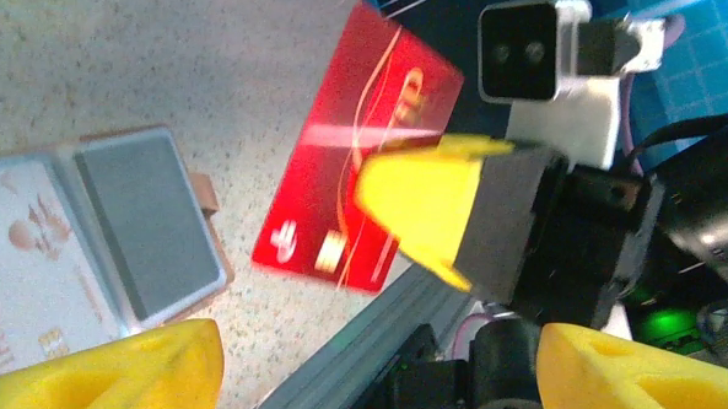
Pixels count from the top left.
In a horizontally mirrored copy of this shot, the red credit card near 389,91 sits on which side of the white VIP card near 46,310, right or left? Left
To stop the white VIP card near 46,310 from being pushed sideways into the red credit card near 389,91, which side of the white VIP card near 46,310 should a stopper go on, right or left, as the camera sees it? Right
